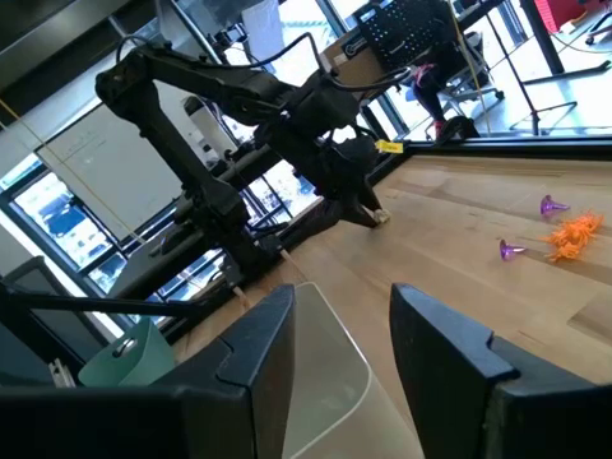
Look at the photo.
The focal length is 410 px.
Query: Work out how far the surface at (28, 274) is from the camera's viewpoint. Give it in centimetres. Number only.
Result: 78
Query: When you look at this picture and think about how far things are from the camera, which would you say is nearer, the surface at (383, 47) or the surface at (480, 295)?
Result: surface at (480, 295)
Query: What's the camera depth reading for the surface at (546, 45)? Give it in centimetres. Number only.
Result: 303
